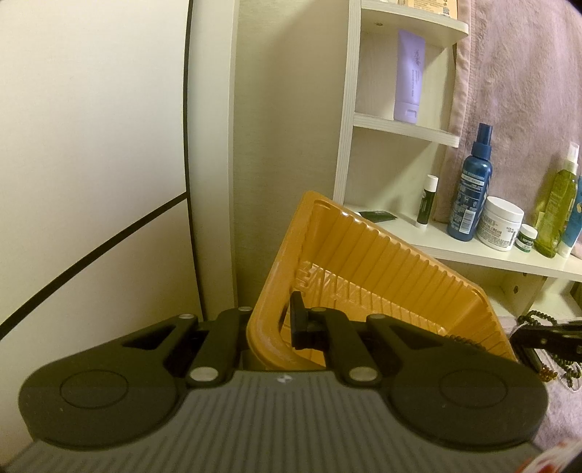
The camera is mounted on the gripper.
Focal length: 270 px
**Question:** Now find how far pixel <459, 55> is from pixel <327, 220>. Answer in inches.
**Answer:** 11.2

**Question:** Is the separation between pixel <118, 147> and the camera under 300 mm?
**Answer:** yep

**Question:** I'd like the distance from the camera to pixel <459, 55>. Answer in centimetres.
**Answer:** 23.6

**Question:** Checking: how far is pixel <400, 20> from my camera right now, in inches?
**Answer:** 7.9

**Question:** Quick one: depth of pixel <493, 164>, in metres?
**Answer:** 0.281

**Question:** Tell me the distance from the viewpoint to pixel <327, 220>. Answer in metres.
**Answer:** 0.264

